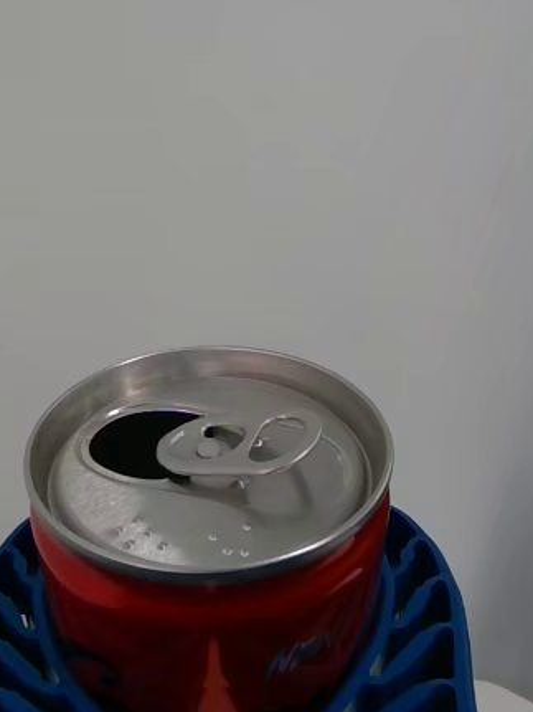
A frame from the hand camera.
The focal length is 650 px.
does point (x=104, y=91) sit closer to the lens than point (x=213, y=179) does
A) No
B) Yes
B
Which object, point (x=388, y=63) or point (x=485, y=479), has more distance to the camera?
A) point (x=485, y=479)
B) point (x=388, y=63)
A
Determine the distance from point (x=240, y=111) to point (x=104, y=91).
A) 6.9 centimetres
B) 4.0 centimetres
A
How far does point (x=109, y=238) lie from the point of view of this shot?
A) 24.5 centimetres
B) 11.3 centimetres
A
